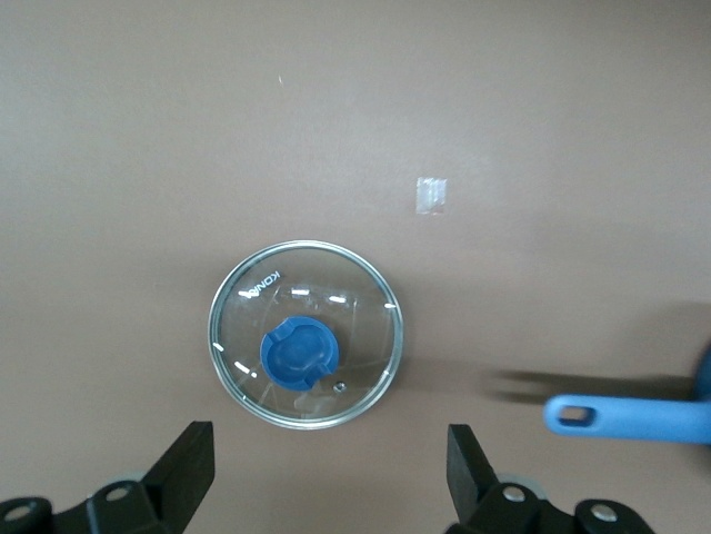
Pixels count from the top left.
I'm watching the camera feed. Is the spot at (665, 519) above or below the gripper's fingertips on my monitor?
Below
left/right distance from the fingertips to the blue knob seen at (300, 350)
36 mm to the left
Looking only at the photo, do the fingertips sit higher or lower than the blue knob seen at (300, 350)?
Lower
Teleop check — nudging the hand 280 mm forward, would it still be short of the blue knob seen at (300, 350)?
No
